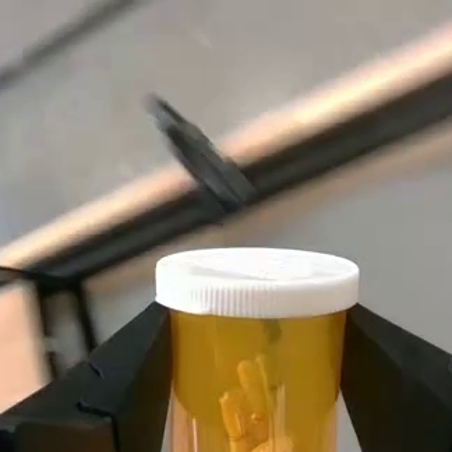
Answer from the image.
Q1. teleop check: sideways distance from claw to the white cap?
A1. 0.3 cm to the left

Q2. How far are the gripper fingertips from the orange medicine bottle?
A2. 2.3 cm

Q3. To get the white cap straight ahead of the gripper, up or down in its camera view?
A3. up

